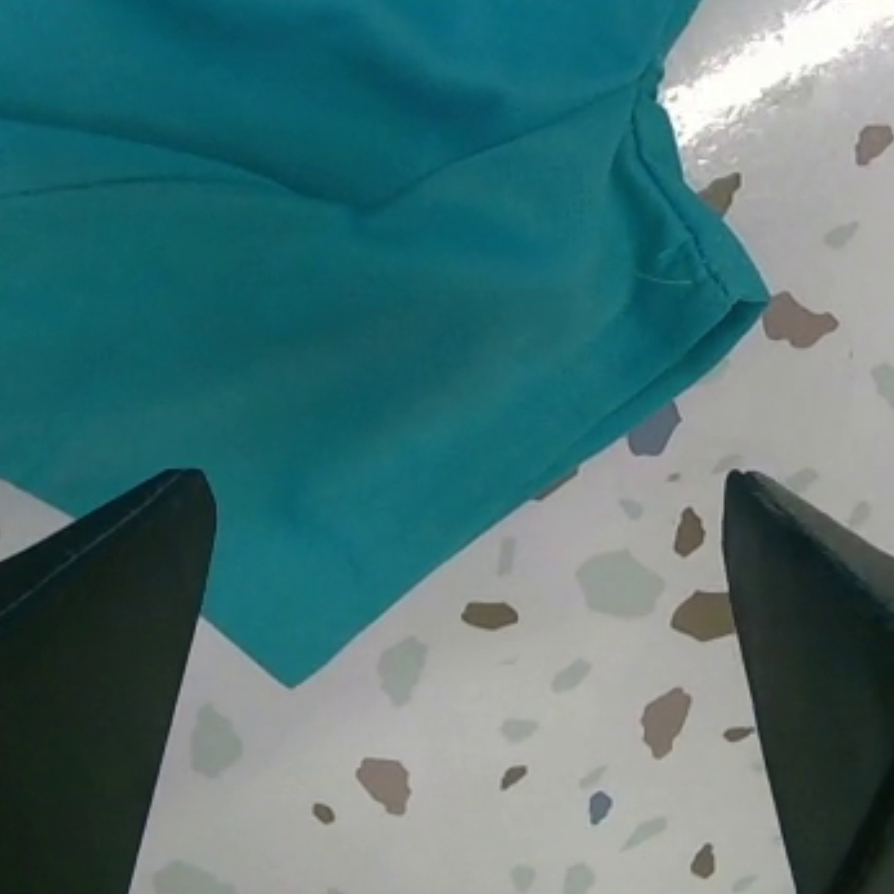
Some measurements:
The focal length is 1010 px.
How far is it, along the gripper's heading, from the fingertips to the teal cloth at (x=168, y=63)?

About 3.0 in.

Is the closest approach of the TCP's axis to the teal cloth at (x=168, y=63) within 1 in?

No

